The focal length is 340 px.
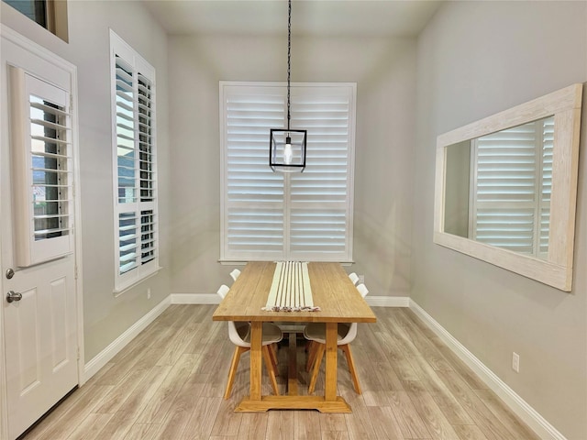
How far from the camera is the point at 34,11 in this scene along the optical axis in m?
2.30

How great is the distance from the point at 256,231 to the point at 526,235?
3007 millimetres

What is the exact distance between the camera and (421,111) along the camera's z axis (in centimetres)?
412

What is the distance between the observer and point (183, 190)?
4.41 m

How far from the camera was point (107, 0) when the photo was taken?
9.50 feet

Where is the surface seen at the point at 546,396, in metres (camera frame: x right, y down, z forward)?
(1.51, 1.05, 2.02)

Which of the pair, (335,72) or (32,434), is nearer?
(32,434)

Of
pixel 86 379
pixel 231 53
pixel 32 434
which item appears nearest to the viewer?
pixel 32 434

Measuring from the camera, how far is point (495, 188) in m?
2.51

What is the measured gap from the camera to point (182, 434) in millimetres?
2035

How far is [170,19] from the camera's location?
12.7ft

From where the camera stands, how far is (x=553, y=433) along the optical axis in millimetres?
1953

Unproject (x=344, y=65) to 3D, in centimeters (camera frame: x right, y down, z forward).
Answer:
(65, -196, 429)

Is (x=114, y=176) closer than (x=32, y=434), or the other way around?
(x=32, y=434)

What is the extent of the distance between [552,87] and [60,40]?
10.3ft

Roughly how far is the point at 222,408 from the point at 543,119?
2.75 metres

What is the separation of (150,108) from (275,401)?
3.28 metres

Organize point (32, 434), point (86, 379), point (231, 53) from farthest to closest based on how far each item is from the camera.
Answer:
1. point (231, 53)
2. point (86, 379)
3. point (32, 434)

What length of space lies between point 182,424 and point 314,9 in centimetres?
397

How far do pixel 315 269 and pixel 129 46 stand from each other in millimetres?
2838

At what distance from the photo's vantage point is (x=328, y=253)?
14.6ft

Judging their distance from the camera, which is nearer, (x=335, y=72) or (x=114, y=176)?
(x=114, y=176)

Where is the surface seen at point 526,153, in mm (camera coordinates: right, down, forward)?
(1519, -433, 2203)
